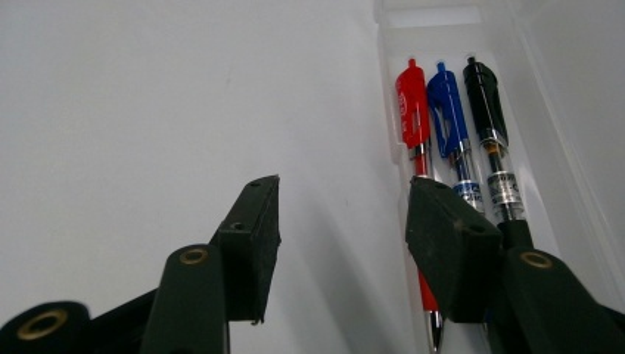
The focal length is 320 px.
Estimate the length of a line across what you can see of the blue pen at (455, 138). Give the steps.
Real size ≈ 1.3 cm
Endpoints: (439, 142), (467, 136)
Size in pixels = √((467 - 439)² + (142 - 136)²) = 29 px
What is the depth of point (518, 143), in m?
0.162
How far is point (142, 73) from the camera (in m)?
0.203
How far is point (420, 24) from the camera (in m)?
0.202
